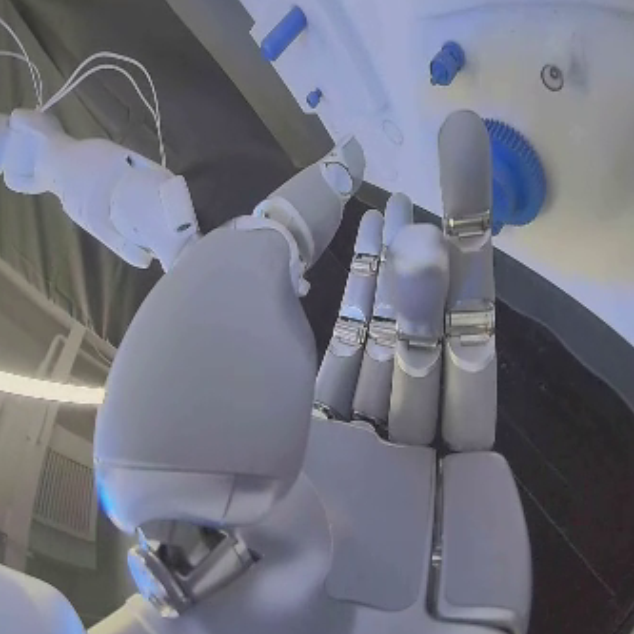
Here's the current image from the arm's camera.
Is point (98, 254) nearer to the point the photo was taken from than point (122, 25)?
no

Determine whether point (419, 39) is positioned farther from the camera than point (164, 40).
no

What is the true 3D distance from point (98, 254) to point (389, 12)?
about 1.321 m

